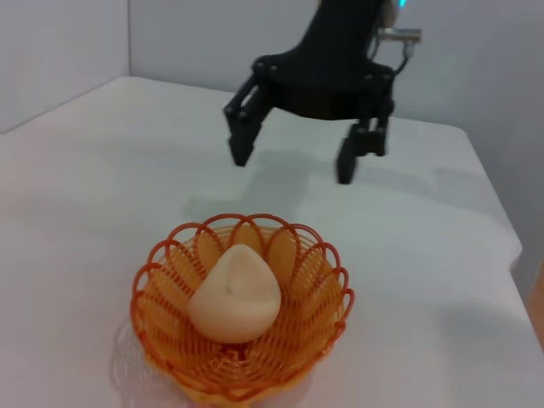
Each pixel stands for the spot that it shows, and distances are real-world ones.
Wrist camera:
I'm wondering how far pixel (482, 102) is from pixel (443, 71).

Best guess: 0.080 metres.

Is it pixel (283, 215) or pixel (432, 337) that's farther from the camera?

Farther: pixel (283, 215)

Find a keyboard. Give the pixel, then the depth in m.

I can't spot any keyboard.

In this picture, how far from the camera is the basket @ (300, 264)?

About 0.394 metres from the camera.

